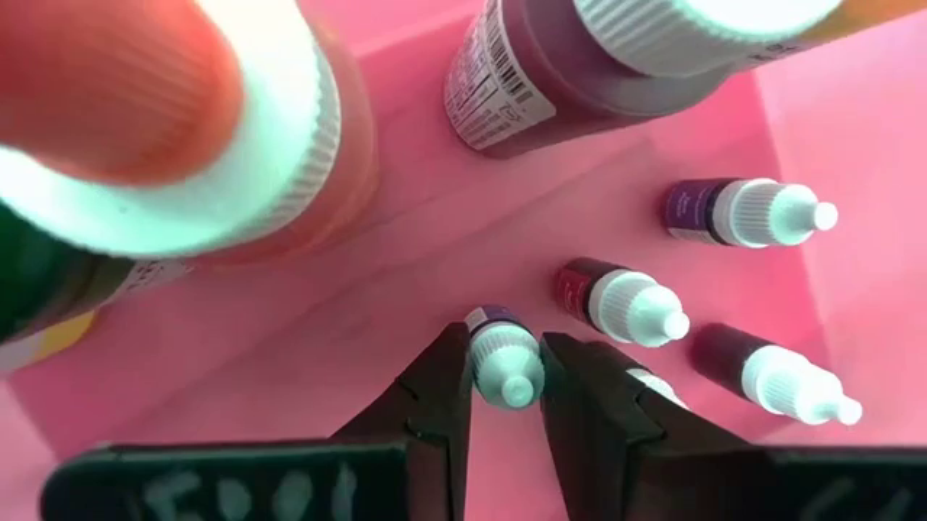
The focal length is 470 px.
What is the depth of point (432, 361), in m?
0.084
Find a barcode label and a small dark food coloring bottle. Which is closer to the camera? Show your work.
Barcode label: at (497, 106), depth: about 8.8 cm
Small dark food coloring bottle: at (735, 212), depth: about 11.7 cm
Depths: 8.8 < 11.7
Answer: barcode label
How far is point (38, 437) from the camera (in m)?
0.126
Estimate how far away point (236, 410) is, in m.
0.135
